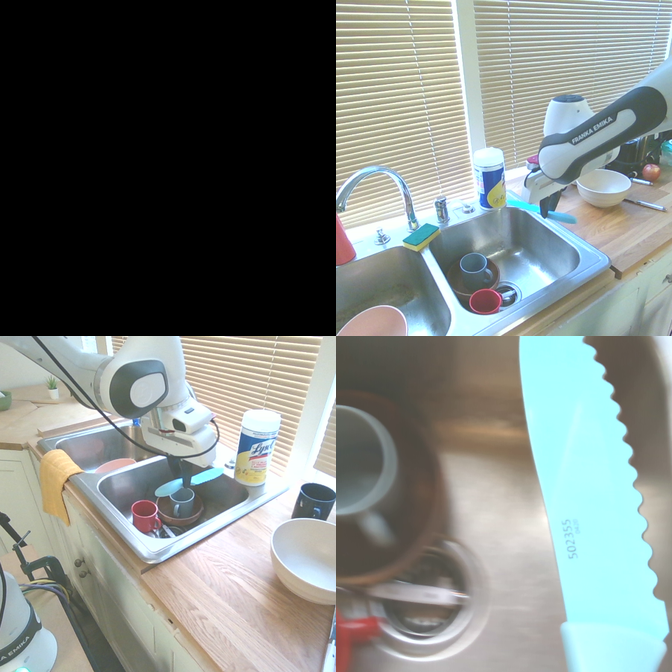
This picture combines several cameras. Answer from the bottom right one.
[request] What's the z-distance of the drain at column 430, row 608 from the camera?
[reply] 16.0 inches
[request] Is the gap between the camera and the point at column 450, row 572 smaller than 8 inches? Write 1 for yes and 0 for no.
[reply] 0
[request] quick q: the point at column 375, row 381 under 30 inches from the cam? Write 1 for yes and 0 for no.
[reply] 1
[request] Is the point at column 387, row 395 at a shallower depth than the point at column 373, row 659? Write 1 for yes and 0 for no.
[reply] 0
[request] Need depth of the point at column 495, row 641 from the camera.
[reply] 15.7 inches
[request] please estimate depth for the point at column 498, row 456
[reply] 17.7 inches
